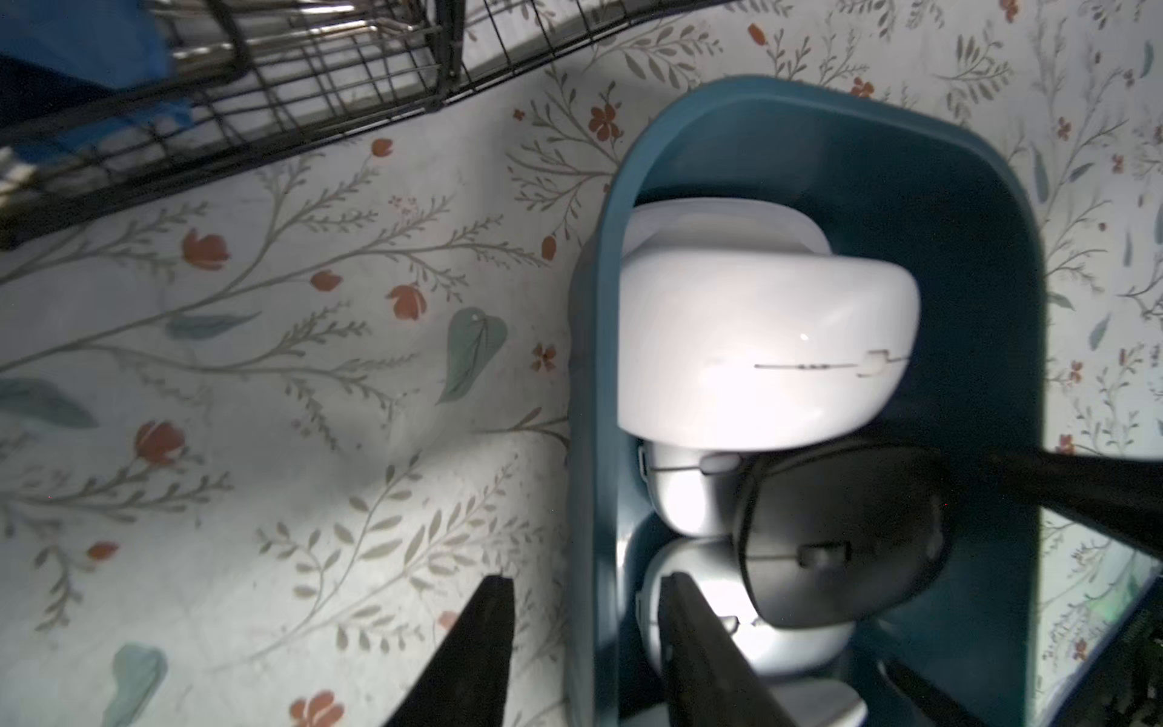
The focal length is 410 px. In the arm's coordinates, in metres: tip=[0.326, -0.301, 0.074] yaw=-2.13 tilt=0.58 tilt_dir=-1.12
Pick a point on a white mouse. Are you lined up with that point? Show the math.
White mouse: pixel (781, 652)
Where the gripper would land: (580, 593)
Gap right in the picture: about 0.092 m
Gap up in the picture: about -0.053 m
Picture right, in the arm's axes = (cos(yaw), sin(yaw)) = (cos(-2.13), sin(-2.13)) = (-0.531, -0.848)
Picture up, in the arm's axes = (-sin(yaw), cos(yaw)) = (0.848, -0.531)
Move = gap right * picture right + gap up * picture up = 0.092 * (-0.531, -0.848) + (-0.053) * (0.848, -0.531) = (-0.094, -0.050) m
Target = tip + move = (0.326, -0.301) + (-0.094, -0.050) = (0.232, -0.351) m
Length of the move = sqrt((-0.094)^2 + (-0.050)^2) = 0.106 m
Lined up (within 0.02 m)? 0.106 >= 0.02, so no
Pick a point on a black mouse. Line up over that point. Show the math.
Black mouse: pixel (842, 536)
Where the gripper would land: (580, 593)
Gap right in the picture: about 0.090 m
Gap up in the picture: about -0.001 m
Picture right, in the arm's axes = (cos(yaw), sin(yaw)) = (cos(-2.13), sin(-2.13)) = (-0.531, -0.848)
Picture up, in the arm's axes = (-sin(yaw), cos(yaw)) = (0.848, -0.531)
Move = gap right * picture right + gap up * picture up = 0.090 * (-0.531, -0.848) + (-0.001) * (0.848, -0.531) = (-0.049, -0.076) m
Target = tip + move = (0.326, -0.301) + (-0.049, -0.076) = (0.277, -0.377) m
Length of the move = sqrt((-0.049)^2 + (-0.076)^2) = 0.090 m
Lined up before the move (within 0.02 m)? 0.090 >= 0.02, so no
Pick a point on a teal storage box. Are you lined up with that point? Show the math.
Teal storage box: pixel (910, 195)
Where the gripper would land: (580, 593)
Gap right in the picture: about 0.124 m
Gap up in the picture: about 0.105 m
Picture right, in the arm's axes = (cos(yaw), sin(yaw)) = (cos(-2.13), sin(-2.13)) = (-0.531, -0.848)
Picture up, in the arm's axes = (-sin(yaw), cos(yaw)) = (0.848, -0.531)
Move = gap right * picture right + gap up * picture up = 0.124 * (-0.531, -0.848) + 0.105 * (0.848, -0.531) = (0.023, -0.161) m
Target = tip + move = (0.326, -0.301) + (0.023, -0.161) = (0.349, -0.462) m
Length of the move = sqrt(0.023^2 + (-0.161)^2) = 0.163 m
Lined up (within 0.02 m)? 0.163 >= 0.02, so no
